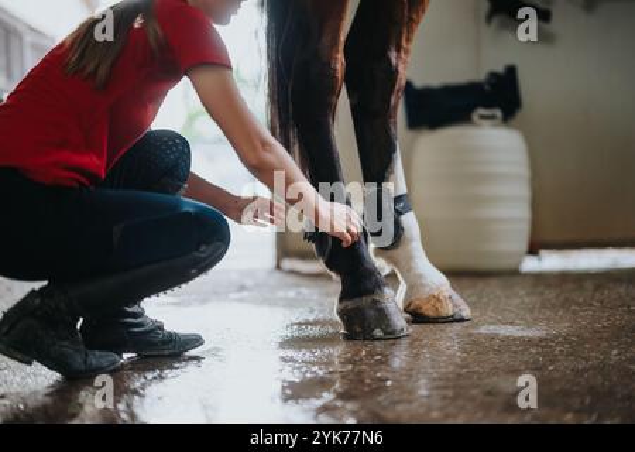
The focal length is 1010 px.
[request] Is the white plastic container at pixel <473, 197> at a shallower depth than the black riding boot at pixel <136, 334>? Answer yes or no.
[reply] no
[request] Distance of the spot at <369, 85> from camera < 2 m? Answer yes or no.
[reply] no
[request] Between the black riding boot at pixel <136, 334> and the white plastic container at pixel <473, 197>, what's the distance? Report lengths in m. Round it.
[reply] 2.3 m
[request] I'd like to know which is nearer the camera: the spot at <81, 195> or the spot at <452, 9>.
[reply] the spot at <81, 195>
